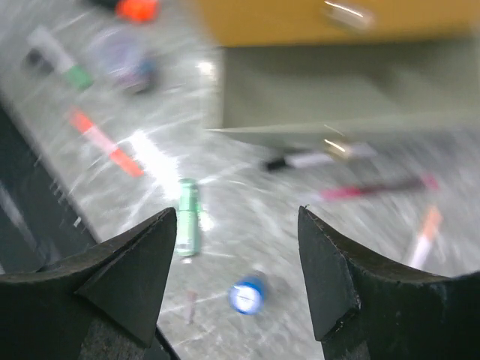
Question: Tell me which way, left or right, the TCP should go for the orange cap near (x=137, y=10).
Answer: Confirmed: left.

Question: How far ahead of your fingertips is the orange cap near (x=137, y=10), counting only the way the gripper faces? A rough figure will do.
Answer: About 13 inches.

